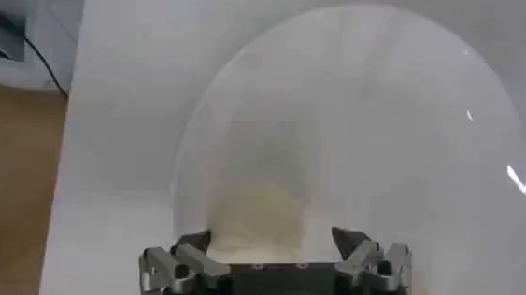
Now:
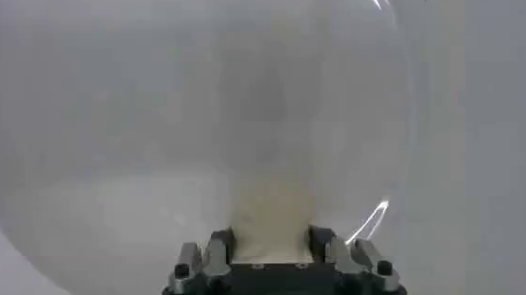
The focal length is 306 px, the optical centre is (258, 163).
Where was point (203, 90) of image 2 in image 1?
[352, 182]
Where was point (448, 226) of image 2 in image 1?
out of view
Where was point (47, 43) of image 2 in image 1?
[247, 124]
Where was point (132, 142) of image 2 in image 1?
[287, 214]
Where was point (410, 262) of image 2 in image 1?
out of view
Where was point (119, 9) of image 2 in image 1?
[306, 107]
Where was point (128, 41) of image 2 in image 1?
[306, 133]
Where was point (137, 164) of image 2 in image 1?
[286, 233]
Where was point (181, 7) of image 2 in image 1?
[354, 115]
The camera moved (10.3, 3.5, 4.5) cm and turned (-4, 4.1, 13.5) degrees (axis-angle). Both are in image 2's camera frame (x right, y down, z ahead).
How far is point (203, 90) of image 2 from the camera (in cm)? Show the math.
In image 1: (352, 182)
Lens distortion: small
Without the rotation = (352, 182) rotated by (4, -4.1, -13.5) degrees = (328, 141)
Shift in x = 328 - 203 = 125 px
Pixels from centre = 328 - 258 = 70 px
Depth = (focal length · move right - pixels from centre · move ahead) / shift = (306 · 10.3 - 70 · 4.5) / 125 = (3151.8 - 315) / 125 = 2836.8 / 125 = 22.7 cm
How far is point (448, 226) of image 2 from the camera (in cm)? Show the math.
In image 1: out of view, so can't triangulate
Depth ≈ 28.7 cm
